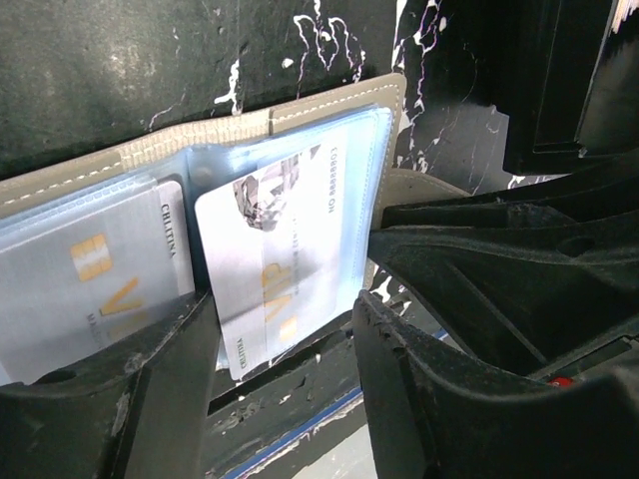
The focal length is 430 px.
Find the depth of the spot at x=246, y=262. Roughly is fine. Approximately 14 cm.
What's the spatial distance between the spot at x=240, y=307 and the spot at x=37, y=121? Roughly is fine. Looks like 8 cm.
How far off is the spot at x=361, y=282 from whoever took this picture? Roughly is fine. Roughly 20 cm from the viewpoint.
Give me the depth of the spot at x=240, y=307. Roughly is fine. Somewhere near 15 cm.
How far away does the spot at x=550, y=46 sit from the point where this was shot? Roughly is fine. I'd say 16 cm.
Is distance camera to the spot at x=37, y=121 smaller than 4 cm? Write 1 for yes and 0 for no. 0
